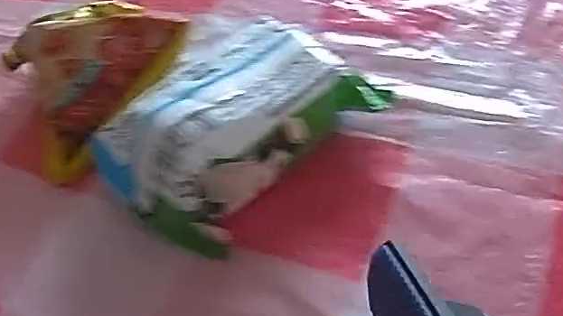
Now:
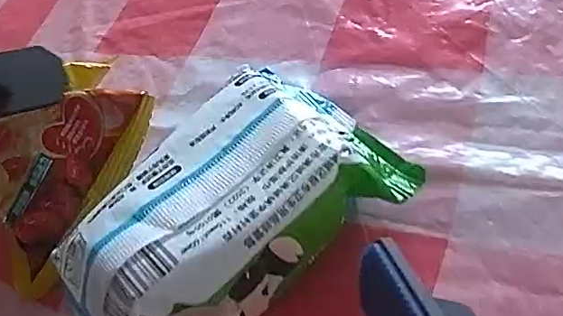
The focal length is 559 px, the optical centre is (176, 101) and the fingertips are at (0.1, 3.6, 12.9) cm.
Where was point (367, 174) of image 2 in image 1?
[354, 89]
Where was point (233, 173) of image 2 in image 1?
[258, 74]
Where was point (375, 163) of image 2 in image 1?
[359, 85]
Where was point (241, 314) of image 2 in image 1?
[257, 179]
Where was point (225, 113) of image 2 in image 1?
[250, 39]
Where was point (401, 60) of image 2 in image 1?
[378, 30]
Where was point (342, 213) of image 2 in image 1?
[331, 121]
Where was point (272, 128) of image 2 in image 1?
[287, 50]
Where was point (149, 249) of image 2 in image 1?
[195, 115]
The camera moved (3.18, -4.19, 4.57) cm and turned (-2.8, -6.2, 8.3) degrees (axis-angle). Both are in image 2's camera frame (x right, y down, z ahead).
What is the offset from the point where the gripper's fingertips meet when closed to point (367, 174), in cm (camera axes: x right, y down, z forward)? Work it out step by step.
Same point in image 1: (354, 89)
Lens distortion: small
Without the rotation = (354, 89) rotated by (2.8, 6.2, -8.3) degrees = (418, 29)
Parallax in y = 29 - 174 = -145 px
Pixels from centre = 29 - 101 = -72 px
Depth = (focal length × move down - pixels from centre × move ahead) / parallax = (559 × (-4.19) - (-72) × 4.57) / (-145) = (-2342.21 - (-329.04)) / (-145) = -2013.17 / (-145) = 13.9 cm
Right of the camera ≈ 5.0 cm
Down from the camera ≈ 1.9 cm
From the fingertips = (right, down, depth) - fingertips = (5.0, 1.9, 13.9) - (0.1, 3.6, 12.9) = (4.9, -1.7, 1.0) cm
Is that point where the fingertips would close? maybe
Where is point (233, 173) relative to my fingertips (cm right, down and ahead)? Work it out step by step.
Same point in image 1: (258, 74)
Lens distortion: small
Without the rotation = (258, 74) rotated by (2.8, 6.2, -8.3) degrees = (314, 29)
Parallax in y = 29 - 173 = -144 px
Pixels from centre = 29 - 101 = -72 px
Depth = (focal length × move down - pixels from centre × move ahead) / parallax = (559 × (-4.19) - (-72) × 4.57) / (-144) = (-2342.21 - (-329.04)) / (-144) = -2013.17 / (-144) = 14.0 cm
Right of the camera = (x - centre x) × depth / focal length = (233 - 176) × 14.0 / 559 = 1.4 cm
Down from the camera = (y - centre y) × depth / focal length = (173 - 101) × 14.0 / 559 = 1.8 cm
From the fingertips = (right, down, depth) - fingertips = (1.4, 1.8, 14.0) - (0.1, 3.6, 12.9) = (1.3, -1.8, 1.1) cm
Is that point where the fingertips would close? no
